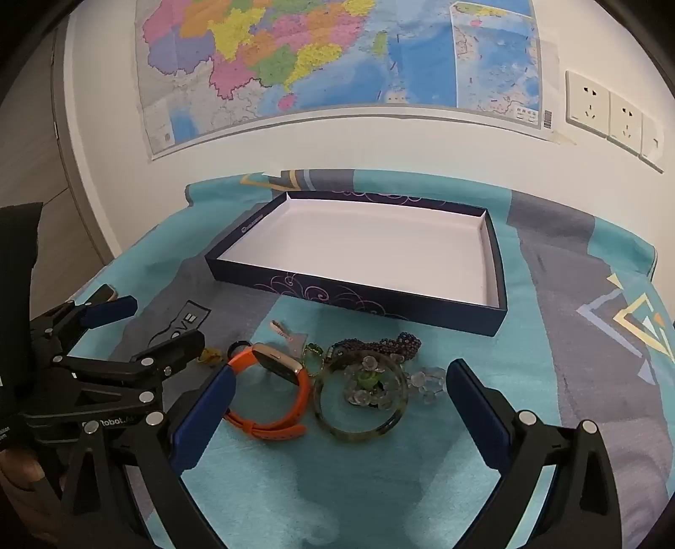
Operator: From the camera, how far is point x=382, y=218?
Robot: 33.8 cm.
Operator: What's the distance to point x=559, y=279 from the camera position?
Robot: 21.6 cm.
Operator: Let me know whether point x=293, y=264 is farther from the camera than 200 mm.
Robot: Yes.
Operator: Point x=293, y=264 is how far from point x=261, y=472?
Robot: 20.8 cm.
